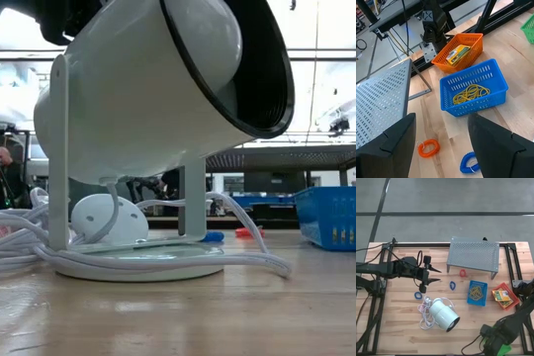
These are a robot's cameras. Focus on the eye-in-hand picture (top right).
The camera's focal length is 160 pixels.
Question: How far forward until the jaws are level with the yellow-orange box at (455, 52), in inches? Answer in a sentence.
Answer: Projected onto the approach axis, the distance from the fingertips to the yellow-orange box at (455, 52) comes to 17.1 inches.

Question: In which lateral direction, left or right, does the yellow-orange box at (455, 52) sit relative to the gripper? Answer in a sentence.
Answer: The yellow-orange box at (455, 52) is positioned to the gripper's right.

